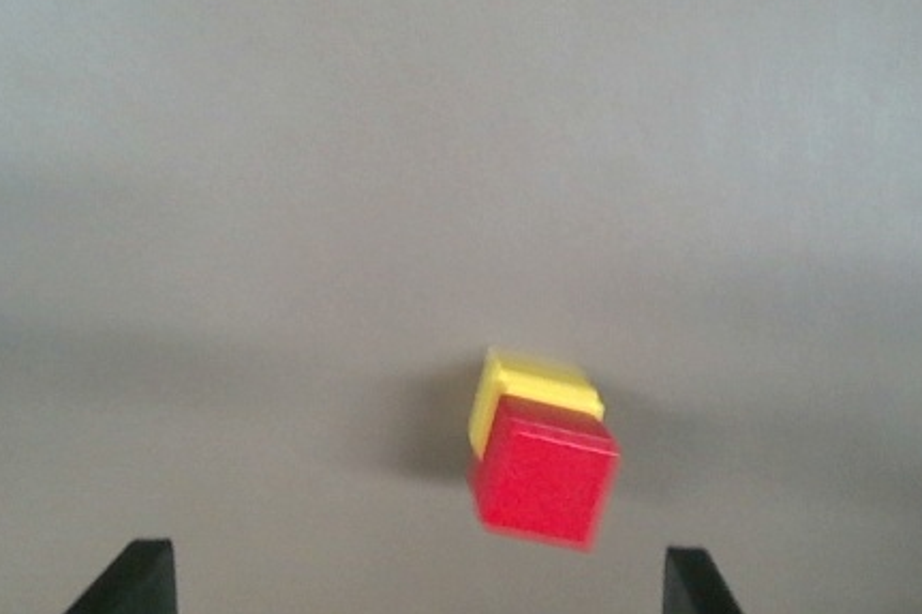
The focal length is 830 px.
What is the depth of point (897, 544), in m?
0.479
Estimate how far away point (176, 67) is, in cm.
41.0
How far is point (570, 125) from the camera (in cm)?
42.8
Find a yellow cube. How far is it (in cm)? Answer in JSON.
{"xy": [516, 375], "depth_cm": 41.4}
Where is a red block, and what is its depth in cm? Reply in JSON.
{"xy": [548, 465], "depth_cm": 34.8}
